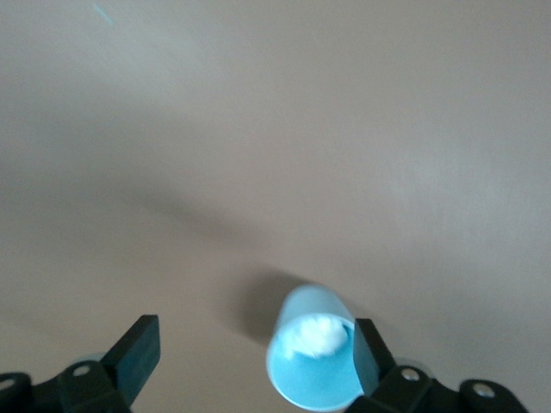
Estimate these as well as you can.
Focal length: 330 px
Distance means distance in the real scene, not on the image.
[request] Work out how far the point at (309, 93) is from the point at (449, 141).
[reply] Looks like 128 mm.
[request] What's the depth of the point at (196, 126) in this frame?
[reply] Looks like 292 mm.
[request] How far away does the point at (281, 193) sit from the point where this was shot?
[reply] It's 299 mm away.
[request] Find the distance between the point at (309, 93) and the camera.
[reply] Roughly 284 mm.
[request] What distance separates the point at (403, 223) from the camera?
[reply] Looks like 299 mm.
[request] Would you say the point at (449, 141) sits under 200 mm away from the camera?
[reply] Nope.
